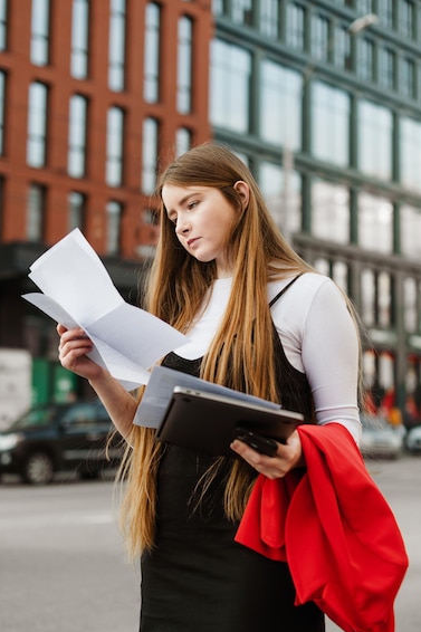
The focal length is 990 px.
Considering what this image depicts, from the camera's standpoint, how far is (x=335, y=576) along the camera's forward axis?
203cm

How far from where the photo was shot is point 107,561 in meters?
8.77

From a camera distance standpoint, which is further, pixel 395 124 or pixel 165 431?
pixel 395 124

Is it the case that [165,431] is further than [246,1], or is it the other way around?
[246,1]

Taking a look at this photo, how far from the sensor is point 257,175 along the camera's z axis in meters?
43.4

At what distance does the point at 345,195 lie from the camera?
49173 millimetres

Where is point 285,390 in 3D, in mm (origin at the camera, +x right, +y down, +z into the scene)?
(172, 171, 2285)

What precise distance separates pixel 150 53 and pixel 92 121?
4418 mm

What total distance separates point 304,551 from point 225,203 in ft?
2.88

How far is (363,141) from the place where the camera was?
167 feet

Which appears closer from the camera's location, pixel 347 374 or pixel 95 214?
pixel 347 374

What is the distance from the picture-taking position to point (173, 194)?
2455 millimetres

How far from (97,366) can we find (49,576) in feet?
19.3

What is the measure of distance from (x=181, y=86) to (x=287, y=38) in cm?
906

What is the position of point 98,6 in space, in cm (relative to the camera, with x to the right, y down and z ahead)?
(-401, -1112, 3571)

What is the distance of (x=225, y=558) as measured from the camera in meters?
2.18

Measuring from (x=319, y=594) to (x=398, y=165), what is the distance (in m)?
52.9

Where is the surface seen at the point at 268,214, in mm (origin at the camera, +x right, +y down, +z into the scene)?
(147, -255, 2512)

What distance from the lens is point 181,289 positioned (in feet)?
8.70

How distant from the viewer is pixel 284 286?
2.37m

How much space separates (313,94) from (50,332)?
20717mm

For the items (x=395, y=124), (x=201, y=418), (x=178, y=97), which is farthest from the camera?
(x=395, y=124)

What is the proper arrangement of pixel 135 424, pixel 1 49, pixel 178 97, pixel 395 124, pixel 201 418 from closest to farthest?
pixel 201 418, pixel 135 424, pixel 1 49, pixel 178 97, pixel 395 124
